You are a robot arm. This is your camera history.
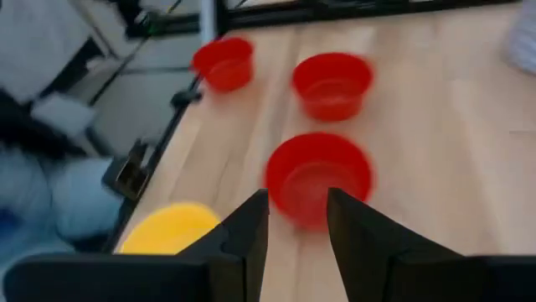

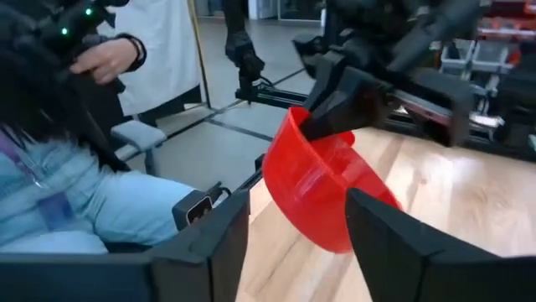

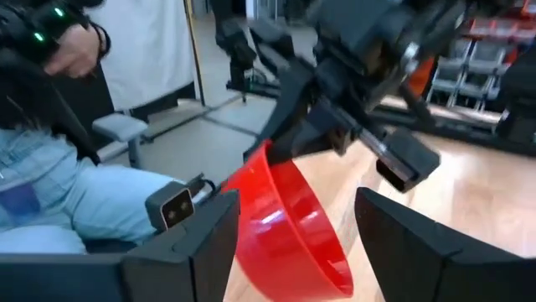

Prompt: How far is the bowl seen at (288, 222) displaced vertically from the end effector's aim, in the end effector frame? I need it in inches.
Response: down 1.2 inches

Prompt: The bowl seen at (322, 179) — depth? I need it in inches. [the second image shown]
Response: approx. 5.5 inches

